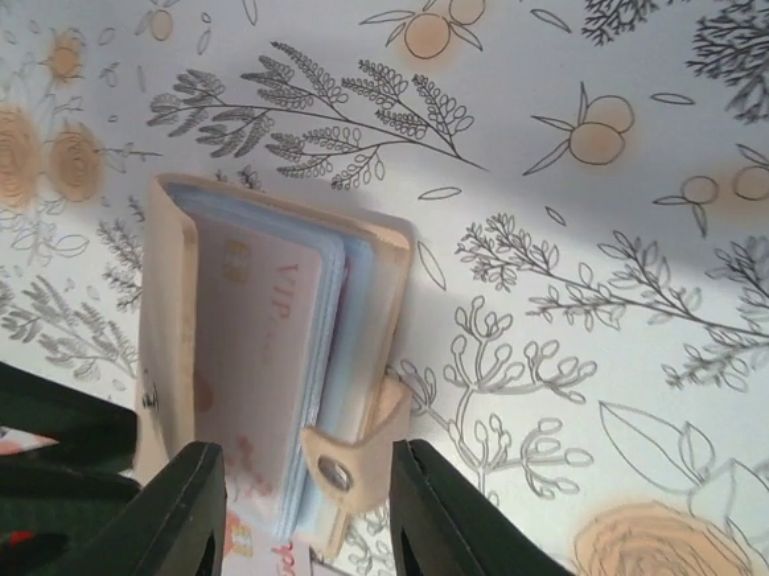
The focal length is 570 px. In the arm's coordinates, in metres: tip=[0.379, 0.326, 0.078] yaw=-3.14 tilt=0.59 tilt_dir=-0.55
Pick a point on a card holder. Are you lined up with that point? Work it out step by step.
Card holder: pixel (349, 463)
Going straight down, the gripper lands at: (441, 363)
Error right in the image ≈ -0.011 m
Error up in the image ≈ -0.018 m
Image right, in the arm's axes = (cos(yaw), sin(yaw)) = (cos(-3.14), sin(-3.14)) = (-1.000, -0.002)
Image up, in the arm's axes = (-sin(yaw), cos(yaw)) = (0.002, -1.000)
Move = error right × image right + error up × image up = -0.011 × (-1.000, -0.002) + (-0.018) × (0.002, -1.000) = (0.011, 0.018) m
New position = tip + move = (0.379, 0.326) + (0.011, 0.018) = (0.390, 0.344) m
Distance to move = √(0.011² + 0.018²) = 0.021 m
Lined up (within 0.02 m)? 0.021 ≥ 0.02, so no
